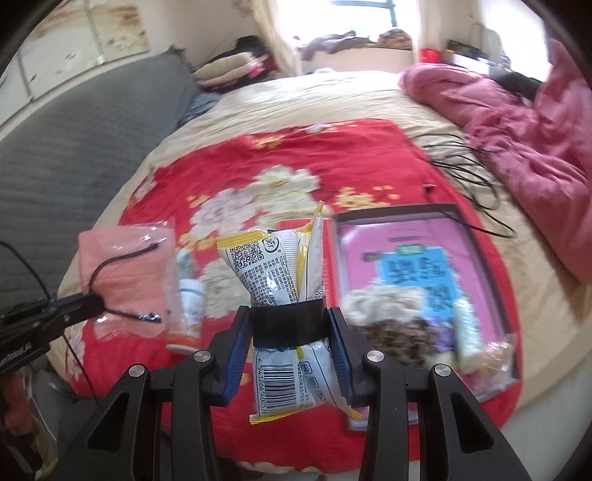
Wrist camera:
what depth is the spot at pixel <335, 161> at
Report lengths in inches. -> 19.8 inches, roughly.
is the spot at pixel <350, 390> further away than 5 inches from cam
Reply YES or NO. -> NO.
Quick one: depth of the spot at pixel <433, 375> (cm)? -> That's 6.1 centimeters.
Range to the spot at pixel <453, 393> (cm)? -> Depth: 5.1 centimeters.
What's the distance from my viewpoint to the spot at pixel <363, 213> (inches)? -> That's 13.8 inches.
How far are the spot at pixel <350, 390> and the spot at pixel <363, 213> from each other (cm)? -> They're about 32.1 centimeters apart.
